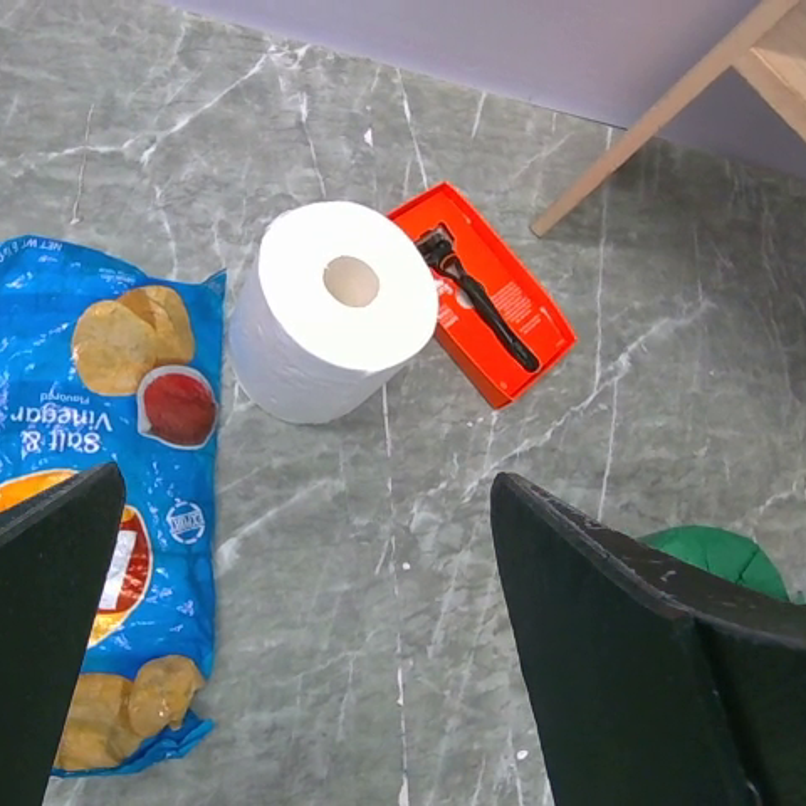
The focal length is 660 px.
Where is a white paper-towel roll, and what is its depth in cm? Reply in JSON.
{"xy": [334, 311], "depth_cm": 37.0}
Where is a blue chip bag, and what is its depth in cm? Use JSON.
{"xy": [81, 365], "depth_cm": 37.4}
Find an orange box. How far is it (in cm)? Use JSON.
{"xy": [528, 309], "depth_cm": 53.7}
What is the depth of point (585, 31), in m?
0.582
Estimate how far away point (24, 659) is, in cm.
10.4
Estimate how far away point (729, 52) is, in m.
0.404
